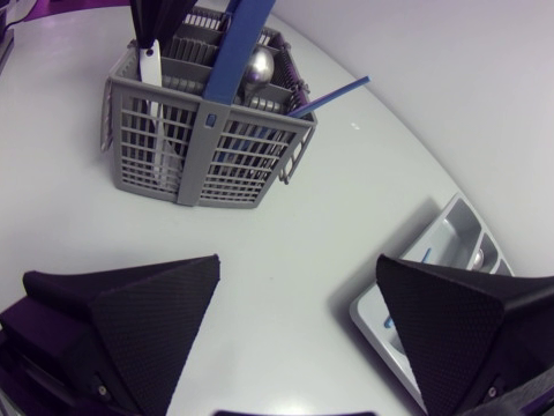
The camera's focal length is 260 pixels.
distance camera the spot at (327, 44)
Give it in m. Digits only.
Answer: 0.740
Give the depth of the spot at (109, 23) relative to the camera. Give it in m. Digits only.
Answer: 0.369
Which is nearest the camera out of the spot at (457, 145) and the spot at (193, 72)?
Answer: spot at (193, 72)
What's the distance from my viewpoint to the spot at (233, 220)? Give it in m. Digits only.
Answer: 0.251
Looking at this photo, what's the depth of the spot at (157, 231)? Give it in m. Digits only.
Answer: 0.211
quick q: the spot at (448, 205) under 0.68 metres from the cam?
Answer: Yes.
